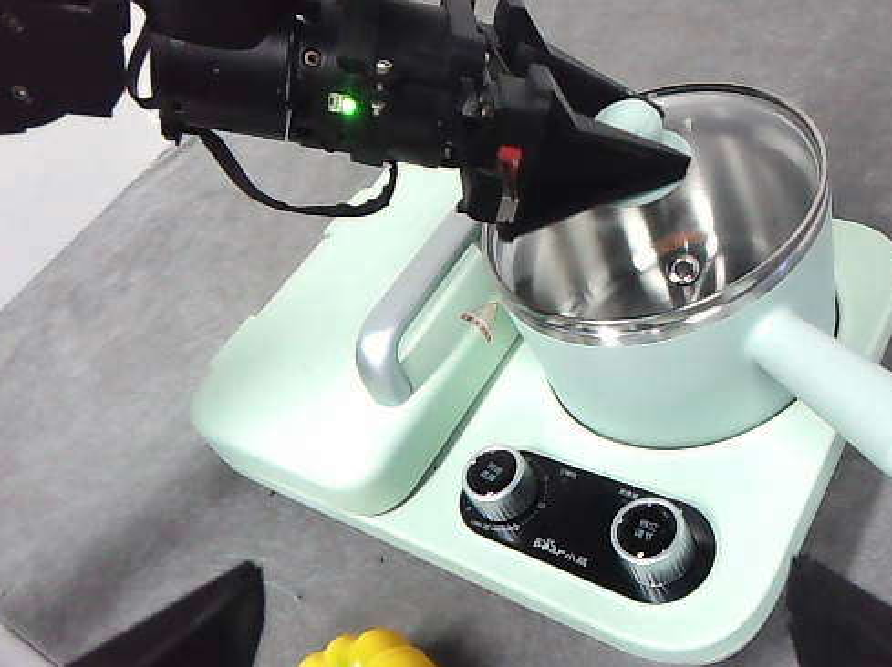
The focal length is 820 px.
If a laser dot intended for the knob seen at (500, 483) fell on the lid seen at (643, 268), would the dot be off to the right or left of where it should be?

right

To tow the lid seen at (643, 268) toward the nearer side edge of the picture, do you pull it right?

yes

